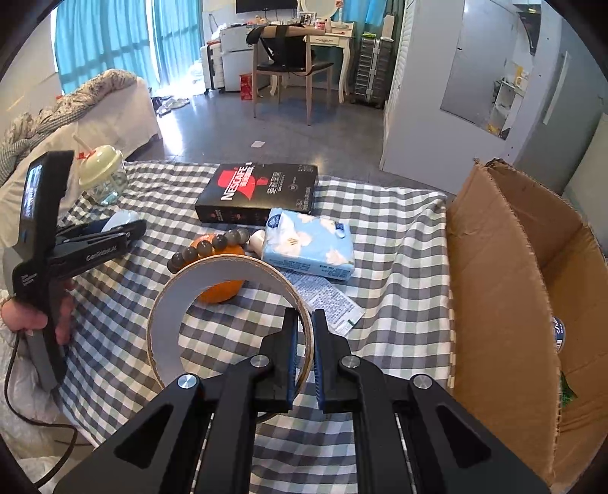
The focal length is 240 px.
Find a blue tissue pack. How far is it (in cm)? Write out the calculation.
Position in the image: (310, 241)
Endpoints: (263, 235), (353, 253)
Size in pixels = sqrt((353 - 263)^2 + (253 - 235)^2) = 92 px
True size ≈ 7.4 cm
Distance from the camera = focal length * true size / size in pixels = 240 * 7.4 / 92 = 19.3 cm
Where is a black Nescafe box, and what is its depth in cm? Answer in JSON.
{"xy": [262, 189], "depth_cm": 23.0}
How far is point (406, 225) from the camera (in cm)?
22.7
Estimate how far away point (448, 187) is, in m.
1.11
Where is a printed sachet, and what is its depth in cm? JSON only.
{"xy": [326, 300], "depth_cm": 18.6}
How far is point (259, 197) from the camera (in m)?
0.22
